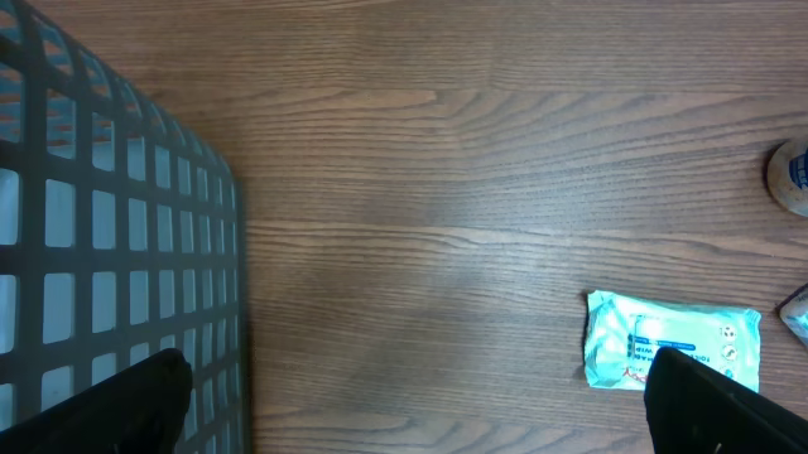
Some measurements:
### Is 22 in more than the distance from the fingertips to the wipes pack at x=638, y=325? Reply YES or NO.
YES

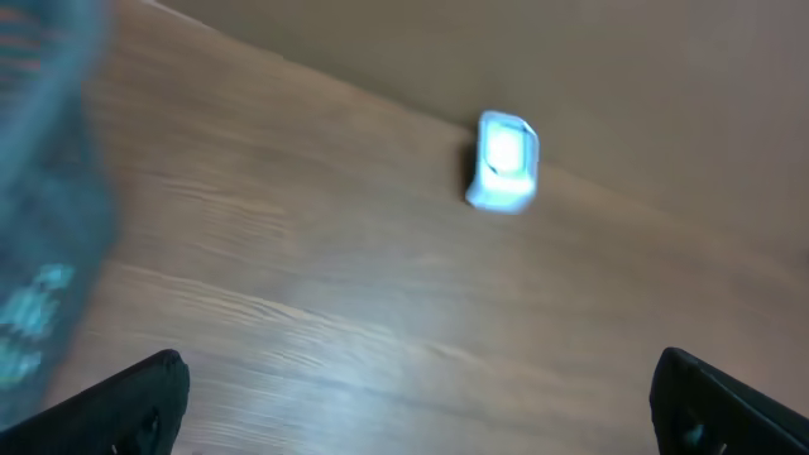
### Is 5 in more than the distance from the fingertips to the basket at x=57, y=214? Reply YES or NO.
NO

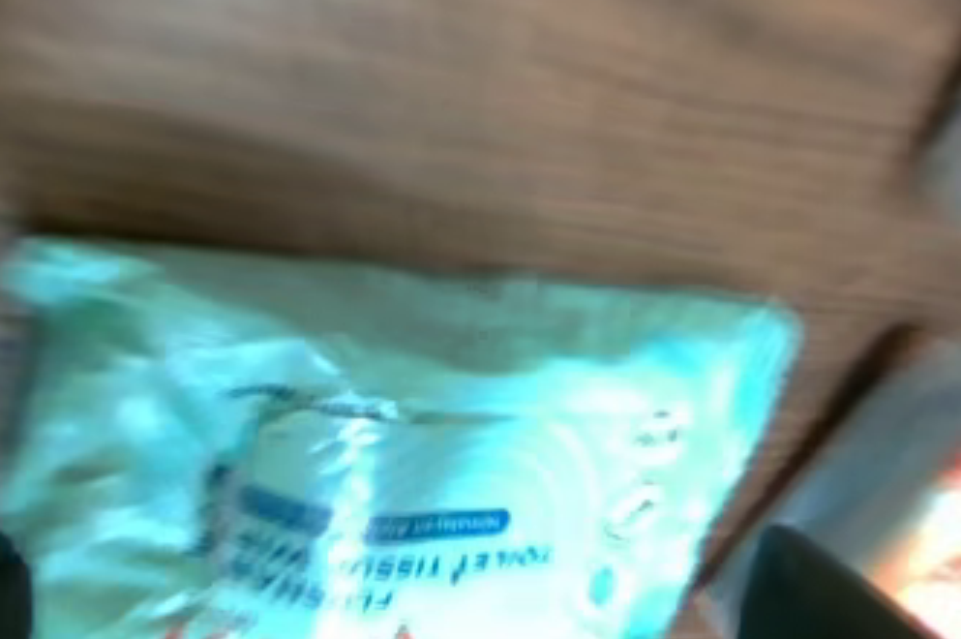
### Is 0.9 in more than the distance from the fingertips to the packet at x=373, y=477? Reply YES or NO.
NO

